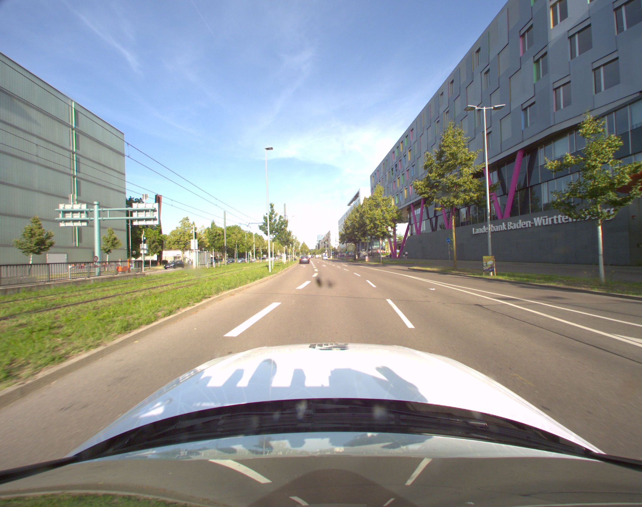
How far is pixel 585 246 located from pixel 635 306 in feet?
61.0

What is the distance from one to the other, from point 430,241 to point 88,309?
45.5m

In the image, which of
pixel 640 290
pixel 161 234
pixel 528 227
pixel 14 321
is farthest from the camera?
pixel 161 234

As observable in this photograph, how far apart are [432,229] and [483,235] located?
16383 mm

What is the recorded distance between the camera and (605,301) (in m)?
6.88

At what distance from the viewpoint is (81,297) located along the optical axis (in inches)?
359

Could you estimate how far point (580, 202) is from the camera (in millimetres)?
10517

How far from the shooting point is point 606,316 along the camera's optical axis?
208 inches

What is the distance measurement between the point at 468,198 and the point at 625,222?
10.6 metres

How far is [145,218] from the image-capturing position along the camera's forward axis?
82.4ft

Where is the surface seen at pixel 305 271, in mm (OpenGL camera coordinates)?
(-1692, -1660, -20581)

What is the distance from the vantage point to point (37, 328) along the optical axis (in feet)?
15.7

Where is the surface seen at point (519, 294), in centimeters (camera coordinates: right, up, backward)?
(656, -142, -812)

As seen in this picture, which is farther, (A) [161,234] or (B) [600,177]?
(A) [161,234]

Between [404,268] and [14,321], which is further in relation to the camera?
[404,268]

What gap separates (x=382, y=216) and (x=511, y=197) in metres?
16.3

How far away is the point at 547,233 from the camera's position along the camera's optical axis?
73.7ft

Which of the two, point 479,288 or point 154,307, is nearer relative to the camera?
point 154,307

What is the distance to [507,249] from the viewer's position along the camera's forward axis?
27.0 meters

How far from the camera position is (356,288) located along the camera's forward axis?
32.2 ft

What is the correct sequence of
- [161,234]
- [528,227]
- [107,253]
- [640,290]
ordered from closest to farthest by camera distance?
[640,290] → [528,227] → [107,253] → [161,234]

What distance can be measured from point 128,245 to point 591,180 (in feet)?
217

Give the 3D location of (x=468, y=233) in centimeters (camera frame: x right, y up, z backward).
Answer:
(1990, 255, -3341)
